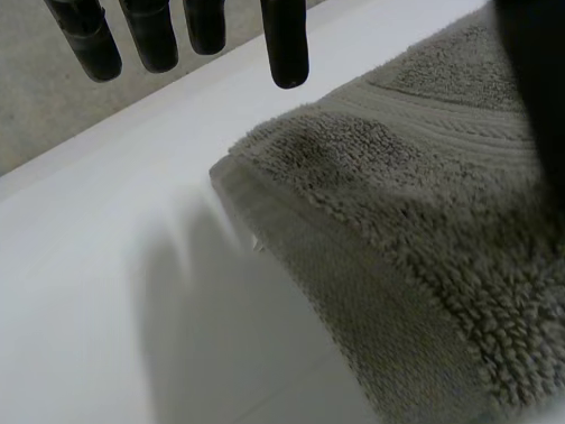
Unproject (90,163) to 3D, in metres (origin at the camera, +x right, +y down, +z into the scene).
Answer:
(-0.179, -0.046, 0.410)

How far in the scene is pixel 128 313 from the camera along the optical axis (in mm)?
181

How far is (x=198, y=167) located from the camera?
27.7cm

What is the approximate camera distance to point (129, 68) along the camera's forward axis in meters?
0.573

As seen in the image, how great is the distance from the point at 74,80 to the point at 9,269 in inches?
14.29

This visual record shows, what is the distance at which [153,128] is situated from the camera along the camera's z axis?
0.418m

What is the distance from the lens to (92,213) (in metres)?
0.291

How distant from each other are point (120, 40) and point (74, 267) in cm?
41.5

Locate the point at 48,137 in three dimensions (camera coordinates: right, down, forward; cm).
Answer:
(-30.3, -9.7, 57.0)

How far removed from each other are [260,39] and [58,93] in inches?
10.56

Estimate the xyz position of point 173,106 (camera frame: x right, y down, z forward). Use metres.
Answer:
(-0.115, -0.112, 0.461)

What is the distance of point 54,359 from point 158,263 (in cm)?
5.5

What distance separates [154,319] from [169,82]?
1.598 feet

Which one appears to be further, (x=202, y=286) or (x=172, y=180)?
(x=172, y=180)

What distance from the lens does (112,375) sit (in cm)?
15.9

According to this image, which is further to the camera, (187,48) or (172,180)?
(187,48)

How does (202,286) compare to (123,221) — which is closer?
(202,286)

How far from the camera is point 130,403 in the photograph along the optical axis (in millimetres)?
148

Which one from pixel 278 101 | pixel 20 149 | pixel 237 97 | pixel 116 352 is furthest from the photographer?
pixel 20 149

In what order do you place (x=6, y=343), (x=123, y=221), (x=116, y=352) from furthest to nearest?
(x=123, y=221), (x=6, y=343), (x=116, y=352)

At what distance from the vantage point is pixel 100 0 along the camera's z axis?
0.531 m

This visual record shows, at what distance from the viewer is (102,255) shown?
0.234 m

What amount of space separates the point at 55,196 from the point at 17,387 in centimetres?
22.2
